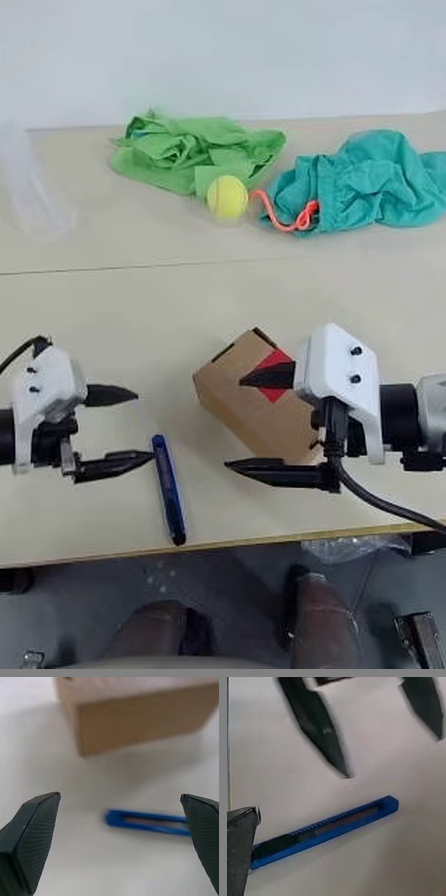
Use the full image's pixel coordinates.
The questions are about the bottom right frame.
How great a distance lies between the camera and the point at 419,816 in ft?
0.802

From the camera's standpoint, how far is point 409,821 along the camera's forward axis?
243 mm

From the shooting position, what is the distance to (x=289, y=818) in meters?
0.251

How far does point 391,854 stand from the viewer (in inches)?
8.93

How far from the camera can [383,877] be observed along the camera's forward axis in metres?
0.217

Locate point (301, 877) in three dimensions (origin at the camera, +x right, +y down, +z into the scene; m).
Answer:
(-0.022, 0.057, 0.223)

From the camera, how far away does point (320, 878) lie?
0.221 metres

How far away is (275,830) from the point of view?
0.807ft

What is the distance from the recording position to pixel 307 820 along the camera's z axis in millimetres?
250

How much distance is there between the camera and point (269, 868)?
228 mm
